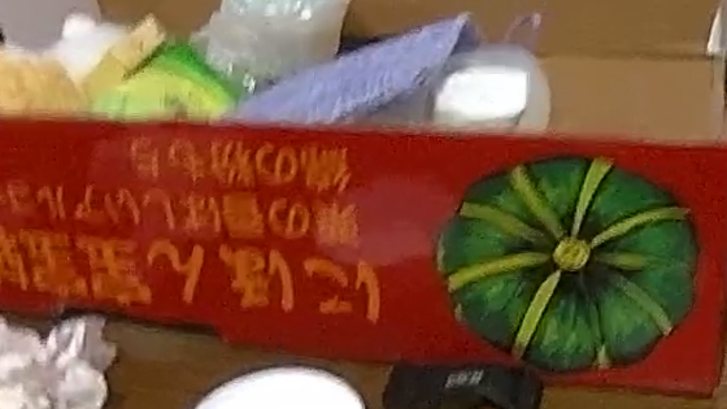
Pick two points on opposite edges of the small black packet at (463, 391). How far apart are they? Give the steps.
Real size: about 3.8 cm
Endpoints: (385, 385), (541, 397)
Apparent size = sqrt((541 - 385)^2 + (397 - 385)^2) = 156 px
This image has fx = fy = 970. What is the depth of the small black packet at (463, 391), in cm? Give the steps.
Distance from the camera = focal length * real size / apparent size = 970 * 3.8 / 156 = 23.6 cm
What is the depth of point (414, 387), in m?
0.23
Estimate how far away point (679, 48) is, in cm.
40.9
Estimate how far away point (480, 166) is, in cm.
20.3
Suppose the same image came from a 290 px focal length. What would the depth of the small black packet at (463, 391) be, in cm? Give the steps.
Distance from the camera = focal length * real size / apparent size = 290 * 3.8 / 156 = 7.1 cm
